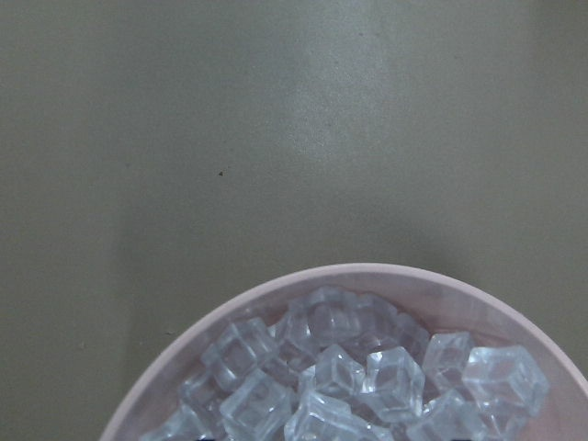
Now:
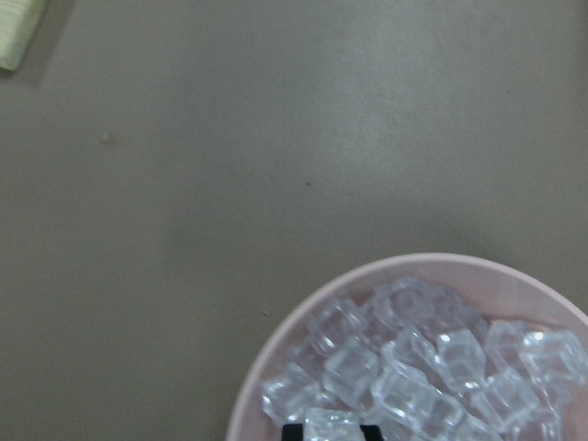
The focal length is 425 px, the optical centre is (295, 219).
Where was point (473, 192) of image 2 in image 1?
[416, 175]
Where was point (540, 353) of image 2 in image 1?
[486, 377]
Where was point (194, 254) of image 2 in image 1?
[84, 265]
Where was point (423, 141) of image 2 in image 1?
[357, 118]
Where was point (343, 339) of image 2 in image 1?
[247, 371]
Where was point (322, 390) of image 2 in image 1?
[224, 434]
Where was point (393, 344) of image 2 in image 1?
[314, 368]
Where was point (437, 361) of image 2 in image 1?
[365, 389]
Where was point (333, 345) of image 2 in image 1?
[236, 378]
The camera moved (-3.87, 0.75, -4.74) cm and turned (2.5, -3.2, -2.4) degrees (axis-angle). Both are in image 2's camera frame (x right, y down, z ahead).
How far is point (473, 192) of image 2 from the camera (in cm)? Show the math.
In image 1: (416, 175)
Lens distortion: small
Corrected for the turn = (416, 175) rotated by (-2.5, 3.2, 2.4) degrees = (443, 199)
Shift in x = 443 - 473 = -30 px
Pixels from centre = 443 - 295 = 148 px
Depth = (focal length × move right - pixels from centre × move ahead) / shift = (425 × (-3.87) - 148 × (-4.74)) / (-30) = (-1644.75 - (-701.52)) / (-30) = -943.23 / (-30) = 31.4 cm
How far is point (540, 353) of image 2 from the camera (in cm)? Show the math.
In image 1: (486, 377)
Lens distortion: small
Corrected for the turn = (486, 377) rotated by (-2.5, 3.2, 2.4) degrees = (512, 412)
Shift in y = 412 - 353 = 59 px
Pixels from centre = 412 - 219 = 193 px
Depth = (focal length × move down - pixels from centre × move ahead) / shift = (425 × 0.75 - 193 × (-4.74)) / 59 = (318.75 - (-914.82)) / 59 = 1233.57 / 59 = 20.9 cm
